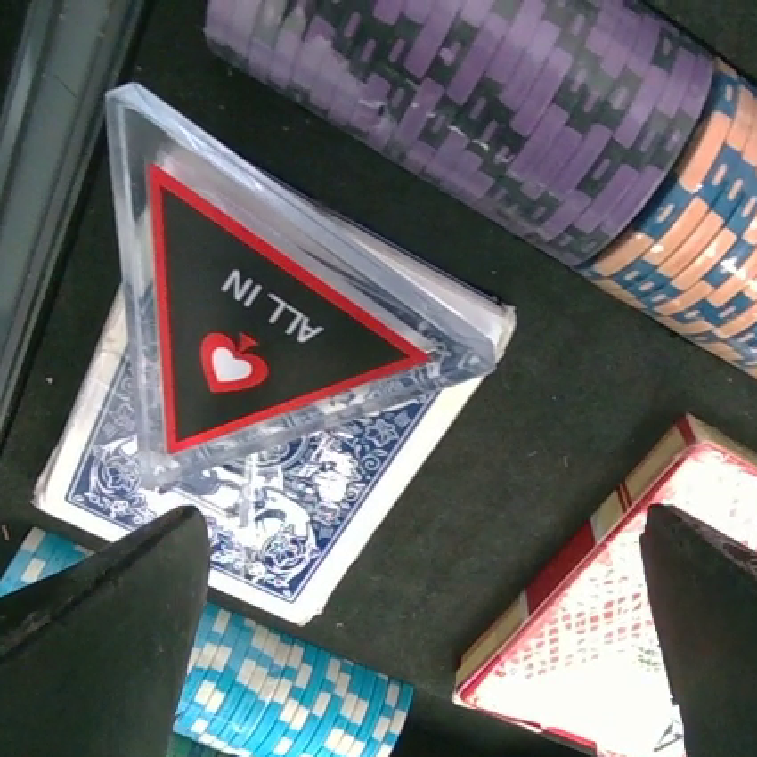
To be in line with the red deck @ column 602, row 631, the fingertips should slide 0.04 m to the right.
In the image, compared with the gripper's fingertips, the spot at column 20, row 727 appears lower.
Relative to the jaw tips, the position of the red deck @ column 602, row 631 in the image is lower.
